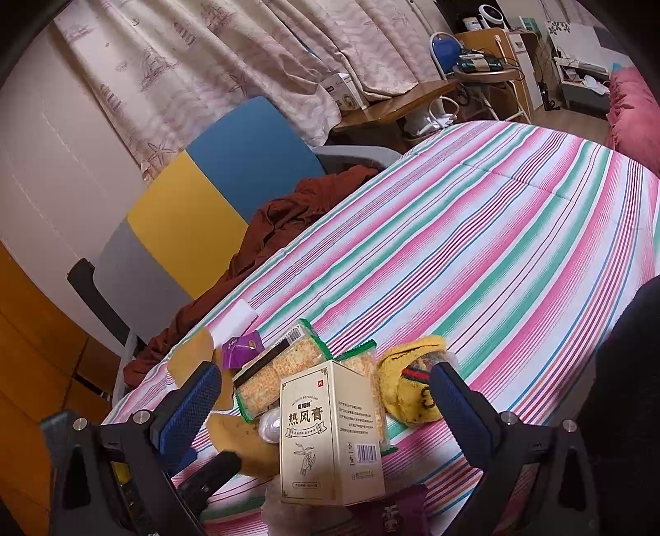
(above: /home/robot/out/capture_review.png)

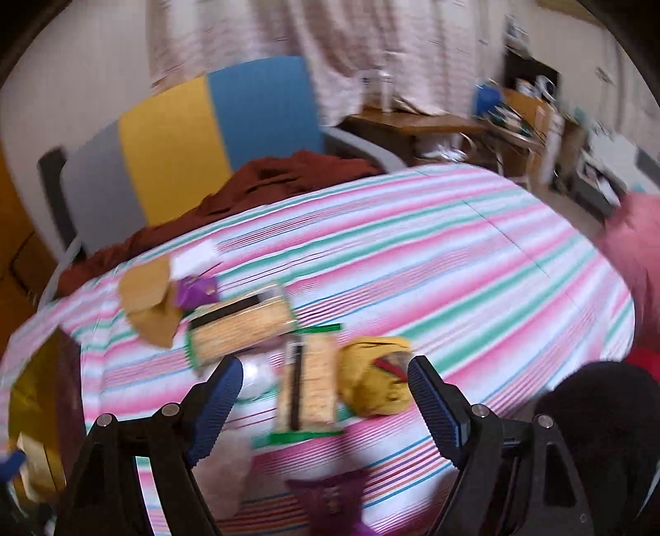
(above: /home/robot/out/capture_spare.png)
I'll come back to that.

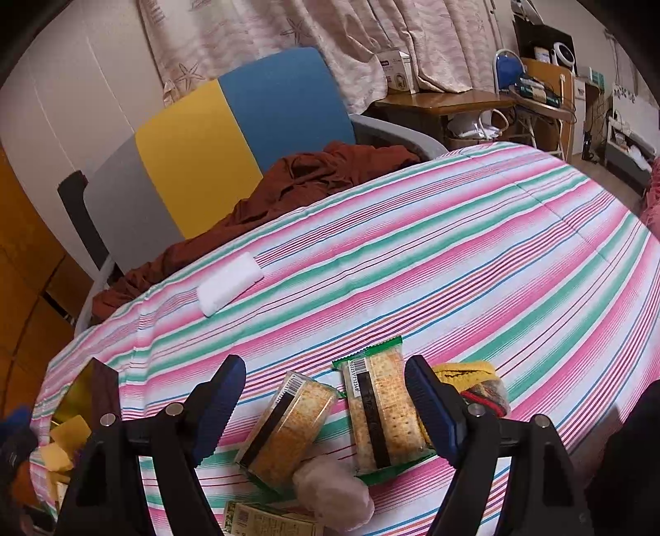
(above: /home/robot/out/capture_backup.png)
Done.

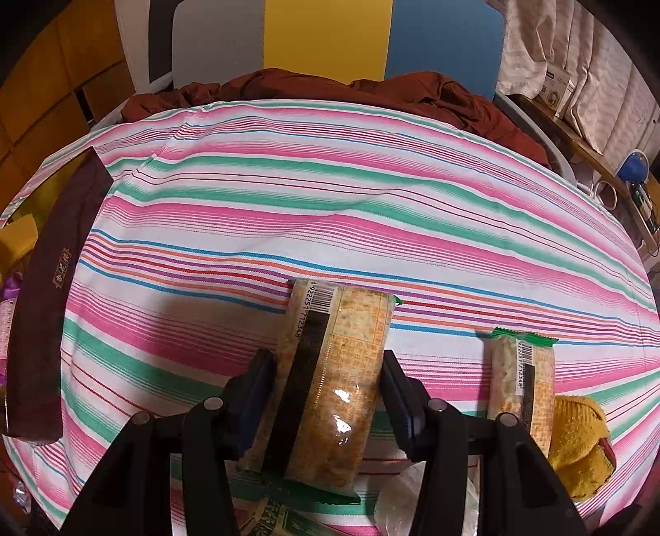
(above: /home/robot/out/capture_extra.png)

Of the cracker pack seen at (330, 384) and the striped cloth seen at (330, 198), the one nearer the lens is the cracker pack.
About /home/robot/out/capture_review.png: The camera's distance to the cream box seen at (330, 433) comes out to 0.136 meters.
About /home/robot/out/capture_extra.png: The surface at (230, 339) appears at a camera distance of 0.125 meters.
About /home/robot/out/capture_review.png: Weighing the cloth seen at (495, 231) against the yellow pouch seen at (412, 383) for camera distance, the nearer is the yellow pouch.
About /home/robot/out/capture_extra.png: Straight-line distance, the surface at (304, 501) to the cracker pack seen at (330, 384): 0.063 meters.
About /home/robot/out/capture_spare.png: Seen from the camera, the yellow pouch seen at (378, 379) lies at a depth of 0.165 meters.
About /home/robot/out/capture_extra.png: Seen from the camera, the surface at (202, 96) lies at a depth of 0.308 meters.
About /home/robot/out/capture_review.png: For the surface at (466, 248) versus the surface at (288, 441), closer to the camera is the surface at (288, 441).
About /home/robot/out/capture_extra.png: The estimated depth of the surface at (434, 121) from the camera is 0.259 meters.
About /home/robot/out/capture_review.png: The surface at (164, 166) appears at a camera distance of 0.887 meters.
